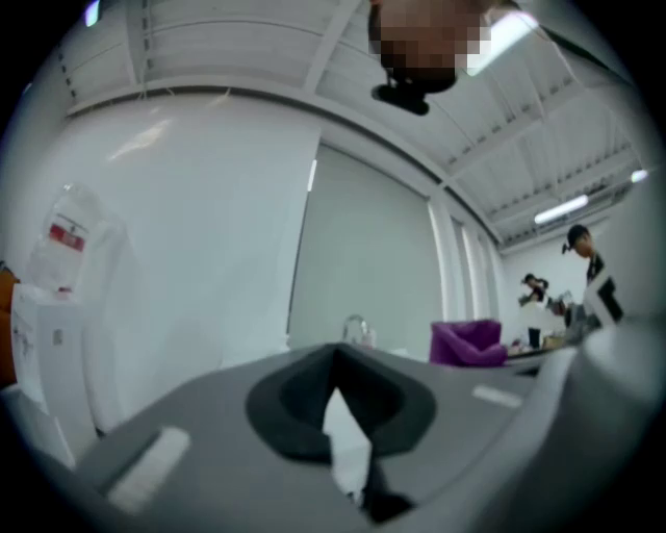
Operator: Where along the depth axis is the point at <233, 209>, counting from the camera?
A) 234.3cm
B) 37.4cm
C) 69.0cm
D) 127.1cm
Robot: C
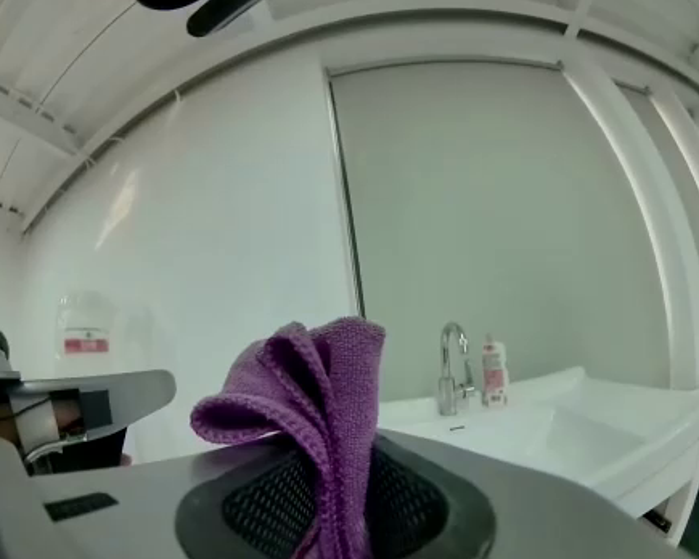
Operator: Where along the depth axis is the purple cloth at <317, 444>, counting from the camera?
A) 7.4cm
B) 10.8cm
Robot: A
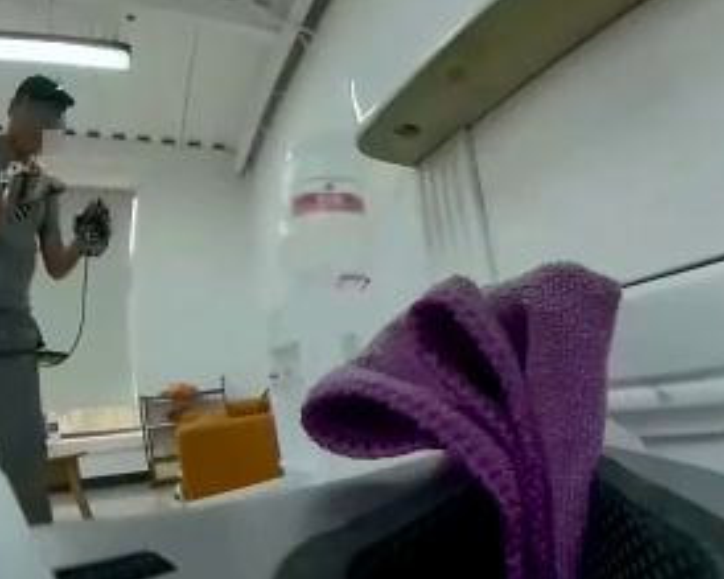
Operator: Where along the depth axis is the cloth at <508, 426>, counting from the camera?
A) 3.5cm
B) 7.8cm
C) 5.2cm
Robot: B
